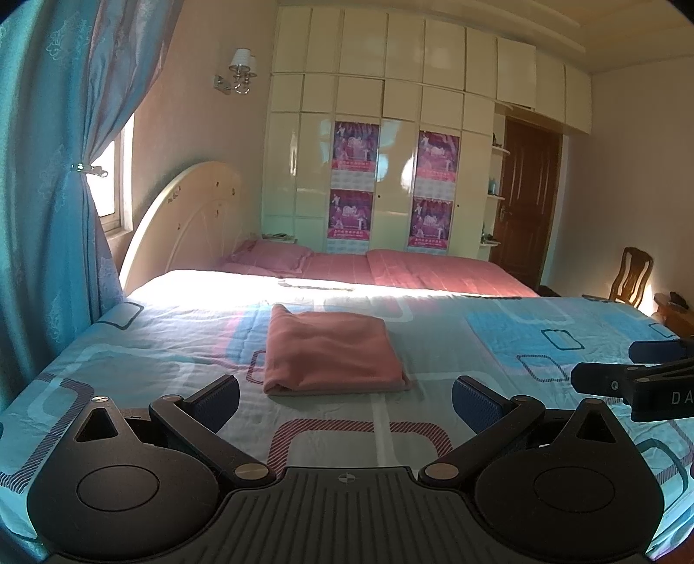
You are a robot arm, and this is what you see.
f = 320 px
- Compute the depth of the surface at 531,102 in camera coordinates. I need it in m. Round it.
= 2.38
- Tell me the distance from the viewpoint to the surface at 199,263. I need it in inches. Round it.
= 58
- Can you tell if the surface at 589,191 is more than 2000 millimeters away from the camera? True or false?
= true
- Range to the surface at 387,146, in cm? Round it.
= 258
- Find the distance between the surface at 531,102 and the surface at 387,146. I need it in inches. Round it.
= 63
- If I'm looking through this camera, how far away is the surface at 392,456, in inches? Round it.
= 16
